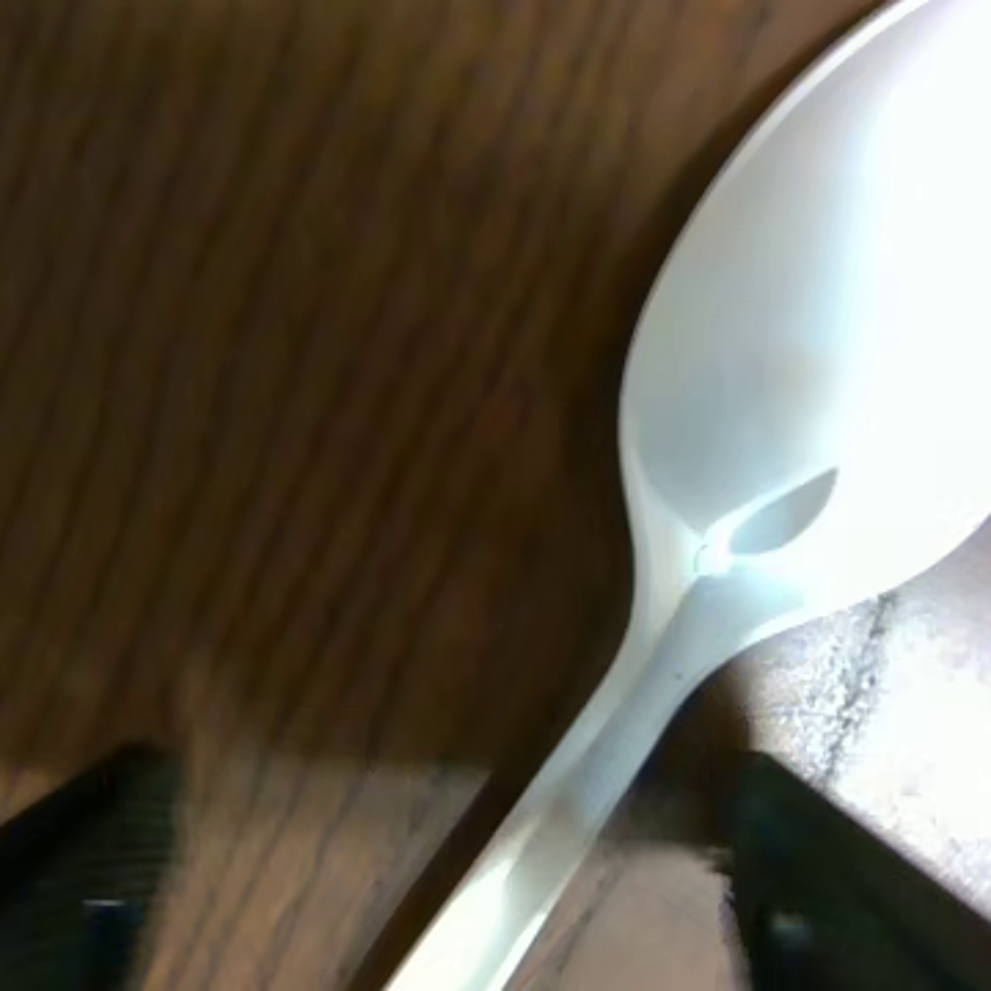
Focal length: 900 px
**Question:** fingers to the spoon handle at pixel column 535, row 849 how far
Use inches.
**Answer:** 0.4

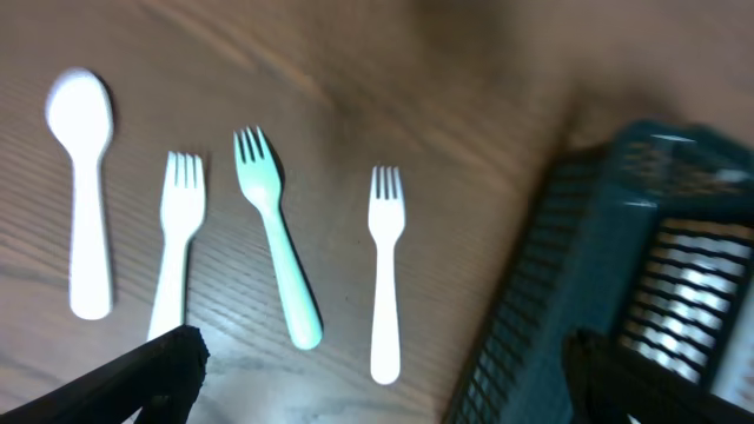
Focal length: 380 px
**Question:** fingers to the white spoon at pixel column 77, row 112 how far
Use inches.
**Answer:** 10.3

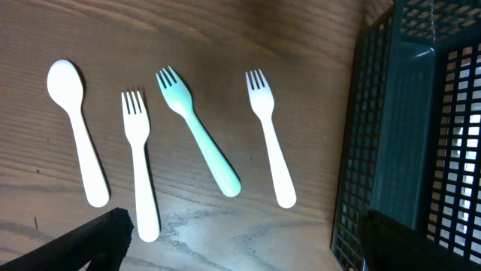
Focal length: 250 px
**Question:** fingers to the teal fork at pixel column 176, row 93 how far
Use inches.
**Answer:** 7.6

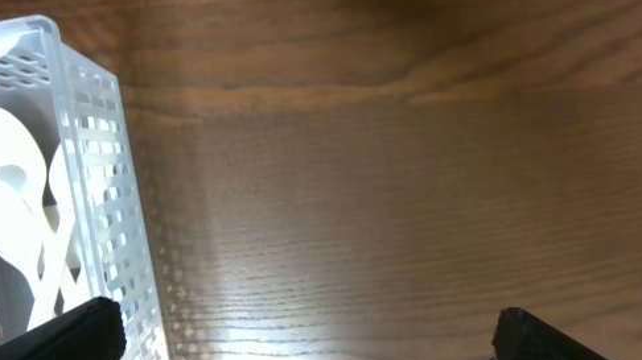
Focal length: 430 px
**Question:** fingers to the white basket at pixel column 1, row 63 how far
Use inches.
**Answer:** 9.2

